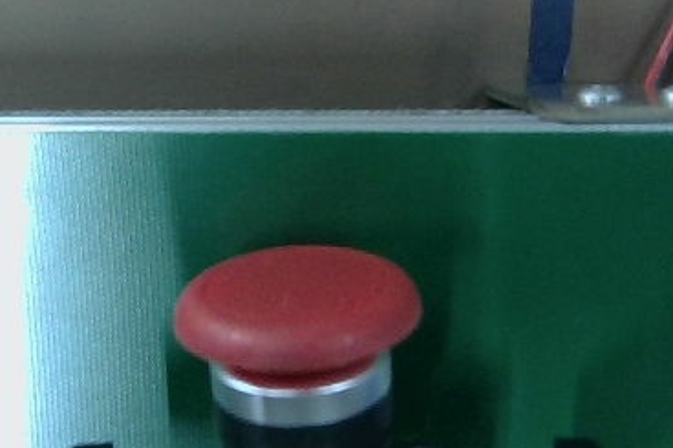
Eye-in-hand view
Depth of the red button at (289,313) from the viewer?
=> From where the picture was taken, the red button at (289,313) is about 13.7 centimeters away.
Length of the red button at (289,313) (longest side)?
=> In the real world, the longest dimension of the red button at (289,313) is about 4.1 centimeters.
